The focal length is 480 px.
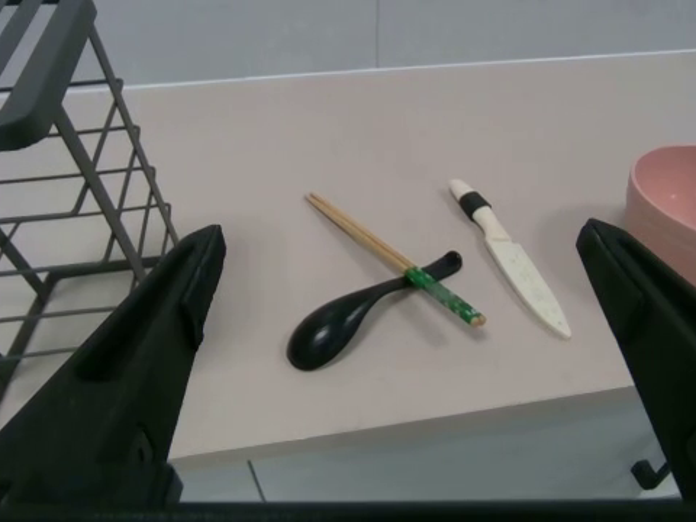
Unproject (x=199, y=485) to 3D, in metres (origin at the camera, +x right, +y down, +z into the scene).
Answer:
(-0.102, 0.153, 0.326)

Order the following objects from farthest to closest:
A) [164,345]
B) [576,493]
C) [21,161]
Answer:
1. [21,161]
2. [576,493]
3. [164,345]

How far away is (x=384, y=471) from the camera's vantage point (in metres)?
0.354

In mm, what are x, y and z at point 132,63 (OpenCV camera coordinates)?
(-306, -282, 691)

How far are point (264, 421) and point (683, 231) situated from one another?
1.029ft

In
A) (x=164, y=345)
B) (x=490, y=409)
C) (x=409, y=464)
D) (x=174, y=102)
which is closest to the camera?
(x=164, y=345)

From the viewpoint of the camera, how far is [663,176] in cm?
40.6

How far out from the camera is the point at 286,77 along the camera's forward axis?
735 millimetres

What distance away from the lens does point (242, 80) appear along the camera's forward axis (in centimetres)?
72.9

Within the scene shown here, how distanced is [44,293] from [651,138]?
66.6 cm

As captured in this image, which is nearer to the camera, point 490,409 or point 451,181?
point 490,409

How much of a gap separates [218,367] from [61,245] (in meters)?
0.218

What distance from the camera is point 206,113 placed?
25.30 inches

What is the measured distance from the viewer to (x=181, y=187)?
50.8 cm

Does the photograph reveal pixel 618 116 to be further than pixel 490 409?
Yes

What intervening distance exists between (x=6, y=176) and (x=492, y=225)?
1.685 ft

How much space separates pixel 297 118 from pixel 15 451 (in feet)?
1.958

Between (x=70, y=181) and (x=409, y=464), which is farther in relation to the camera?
(x=70, y=181)

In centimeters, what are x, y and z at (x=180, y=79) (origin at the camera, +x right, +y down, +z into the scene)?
(-24.8, -26.9, 71.7)

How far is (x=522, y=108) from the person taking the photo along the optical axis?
25.20 inches

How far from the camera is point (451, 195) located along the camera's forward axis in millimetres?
483

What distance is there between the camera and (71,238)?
447mm
